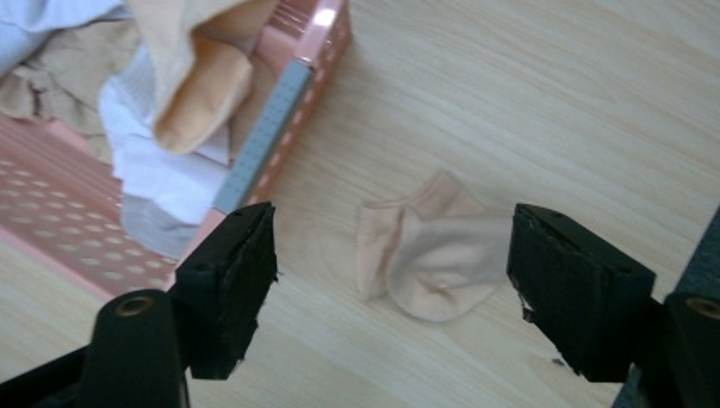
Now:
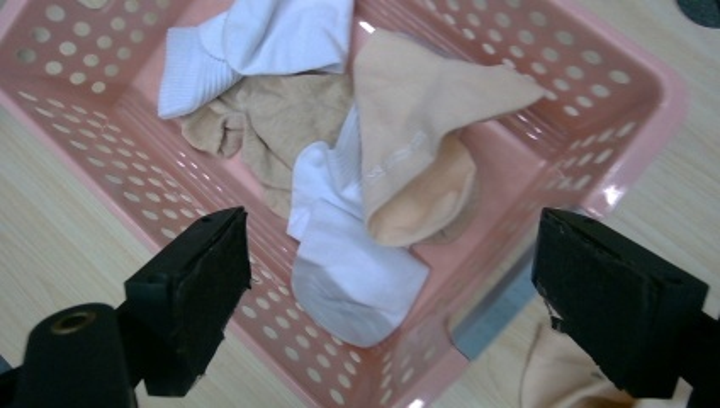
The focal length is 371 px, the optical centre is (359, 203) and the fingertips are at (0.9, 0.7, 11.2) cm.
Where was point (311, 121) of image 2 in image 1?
[110, 64]
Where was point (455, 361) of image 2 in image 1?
[213, 218]
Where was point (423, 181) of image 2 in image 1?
[208, 88]
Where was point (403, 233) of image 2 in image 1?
[194, 138]
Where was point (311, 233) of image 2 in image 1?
[131, 168]
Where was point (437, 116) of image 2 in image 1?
[187, 18]
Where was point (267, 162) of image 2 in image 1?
[79, 112]
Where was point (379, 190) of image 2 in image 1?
[162, 102]
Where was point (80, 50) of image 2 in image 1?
out of view
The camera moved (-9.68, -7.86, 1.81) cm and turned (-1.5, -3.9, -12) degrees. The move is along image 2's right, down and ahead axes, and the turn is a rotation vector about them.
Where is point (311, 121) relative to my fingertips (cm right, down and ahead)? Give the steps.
In image 1: (110, 64)
Lens distortion: small
Without the rotation = (110, 64) rotated by (1.5, 3.9, 12) degrees = (176, 14)
Disparity in x = 176 - 311 = -135 px
Pixels from centre = 176 - 359 = -183 px
Depth = (focal length × move right - pixels from centre × move ahead) / disparity = (371 × (-9.68) - (-183) × 1.81) / (-135) = (-3591.28 - (-331.23)) / (-135) = -3260.05 / (-135) = 24.1 cm
Right of the camera = (x - centre x) × depth / focal length = (311 - 359) × 24.1 / 371 = -3.1 cm
Down from the camera = (y - centre y) × depth / focal length = (121 - 203) × 24.1 / 371 = -5.3 cm
From the fingertips = (right, down, depth) - fingertips = (-3.1, -5.3, 24.1) - (0.9, 0.7, 11.2) = (-4.0, -6.0, 12.9) cm
Between the fingers? no
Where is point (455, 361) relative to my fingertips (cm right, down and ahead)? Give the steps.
In image 1: (213, 218)
Lens distortion: small
Without the rotation = (213, 218) rotated by (1.5, 3.9, 12) degrees = (242, 181)
Disparity in x = 242 - 455 = -213 px
Pixels from centre = 242 - 359 = -117 px
Depth = (focal length × move right - pixels from centre × move ahead) / disparity = (371 × (-9.68) - (-117) × 1.81) / (-213) = (-3591.28 - (-211.77)) / (-213) = -3379.51 / (-213) = 15.9 cm
Right of the camera = (x - centre x) × depth / focal length = (455 - 359) × 15.9 / 371 = 4.1 cm
Down from the camera = (y - centre y) × depth / focal length = (361 - 203) × 15.9 / 371 = 6.8 cm
From the fingertips = (right, down, depth) - fingertips = (4.1, 6.8, 15.9) - (0.9, 0.7, 11.2) = (3.2, 6.1, 4.7) cm
Between the fingers? no
